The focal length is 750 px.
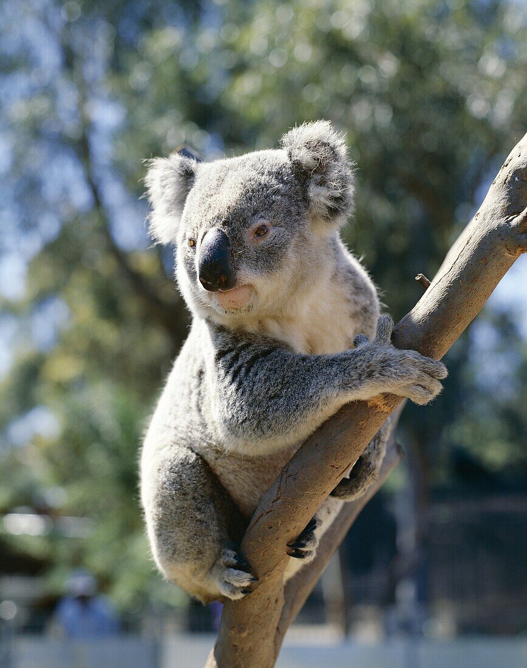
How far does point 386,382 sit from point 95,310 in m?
11.1

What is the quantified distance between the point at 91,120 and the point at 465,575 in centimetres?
890

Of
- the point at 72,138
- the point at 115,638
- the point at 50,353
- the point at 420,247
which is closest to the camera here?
the point at 115,638

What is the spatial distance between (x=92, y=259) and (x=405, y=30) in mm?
6400

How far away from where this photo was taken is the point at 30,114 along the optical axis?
10906mm

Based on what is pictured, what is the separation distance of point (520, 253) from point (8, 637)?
293 inches

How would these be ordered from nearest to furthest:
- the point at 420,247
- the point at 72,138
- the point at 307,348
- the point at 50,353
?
the point at 307,348
the point at 420,247
the point at 72,138
the point at 50,353

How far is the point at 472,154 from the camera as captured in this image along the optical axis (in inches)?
340

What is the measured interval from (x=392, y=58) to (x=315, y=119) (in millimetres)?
1077

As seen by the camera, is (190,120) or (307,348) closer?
(307,348)

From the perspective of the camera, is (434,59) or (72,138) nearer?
(434,59)

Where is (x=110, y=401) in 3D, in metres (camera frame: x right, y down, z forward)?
(-2.08, 0.92, 10.20)

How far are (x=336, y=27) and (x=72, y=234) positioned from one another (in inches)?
221

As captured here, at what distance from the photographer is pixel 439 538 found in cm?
1108

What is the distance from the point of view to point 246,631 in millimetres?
2553

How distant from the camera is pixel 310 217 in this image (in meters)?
2.65

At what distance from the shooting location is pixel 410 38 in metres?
7.85

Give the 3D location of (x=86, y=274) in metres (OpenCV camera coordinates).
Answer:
(-2.95, -1.00, 12.42)

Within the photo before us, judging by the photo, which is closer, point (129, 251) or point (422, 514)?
point (422, 514)

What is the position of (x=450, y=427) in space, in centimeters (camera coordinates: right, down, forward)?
(274, 137, 1096)

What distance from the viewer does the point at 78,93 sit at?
11.8 metres

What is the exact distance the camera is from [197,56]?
10.5 metres

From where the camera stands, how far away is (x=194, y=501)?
2.75 m
